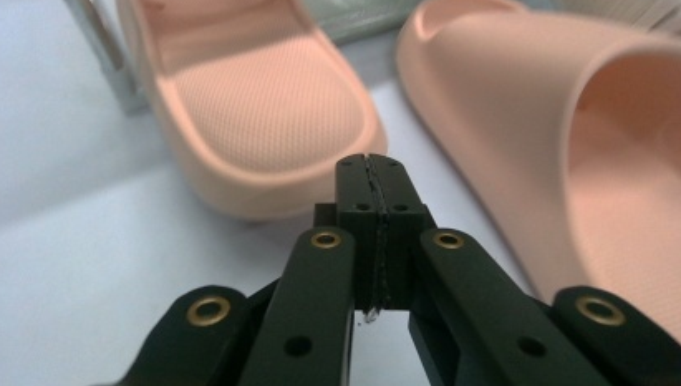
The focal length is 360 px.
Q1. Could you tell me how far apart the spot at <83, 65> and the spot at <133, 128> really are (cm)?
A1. 6.2

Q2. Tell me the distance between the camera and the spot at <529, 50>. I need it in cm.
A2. 14.5

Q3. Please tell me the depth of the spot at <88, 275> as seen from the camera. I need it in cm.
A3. 15.2

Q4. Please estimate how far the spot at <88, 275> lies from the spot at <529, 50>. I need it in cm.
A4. 20.6

